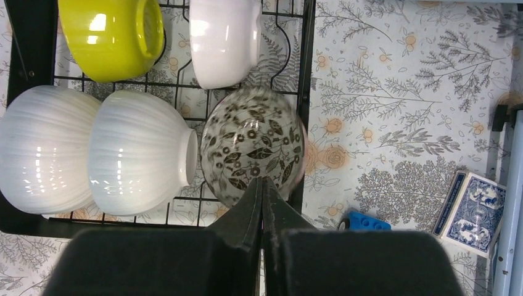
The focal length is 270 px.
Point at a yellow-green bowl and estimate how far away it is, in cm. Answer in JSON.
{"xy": [113, 28], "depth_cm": 21.7}
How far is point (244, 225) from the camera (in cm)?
8.2
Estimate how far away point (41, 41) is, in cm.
27.3
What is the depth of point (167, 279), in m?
0.030
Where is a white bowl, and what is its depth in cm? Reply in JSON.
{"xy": [46, 123], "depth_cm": 20.5}
